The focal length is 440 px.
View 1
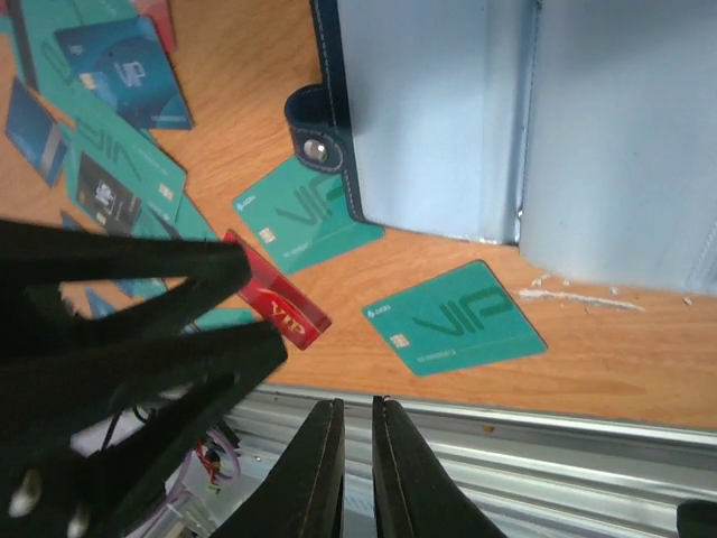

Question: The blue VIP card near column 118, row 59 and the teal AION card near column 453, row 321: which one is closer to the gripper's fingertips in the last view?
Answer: the teal AION card

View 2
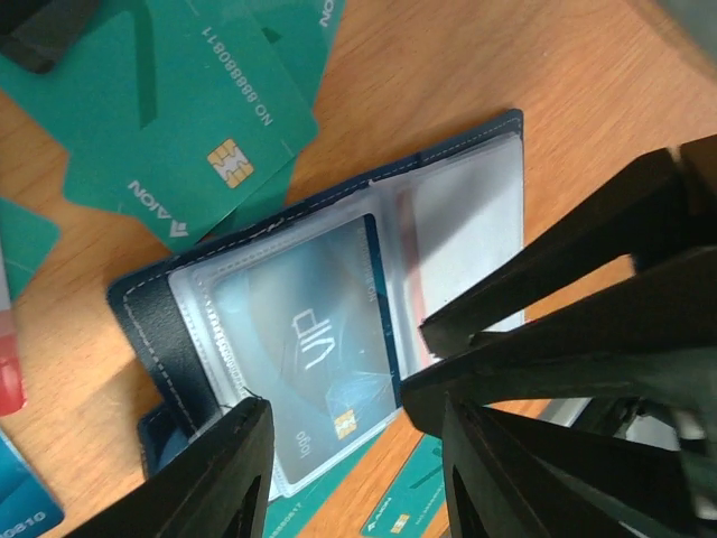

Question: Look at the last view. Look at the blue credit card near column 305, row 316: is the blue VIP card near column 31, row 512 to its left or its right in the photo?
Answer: left

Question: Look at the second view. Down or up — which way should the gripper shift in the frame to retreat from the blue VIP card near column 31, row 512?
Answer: up

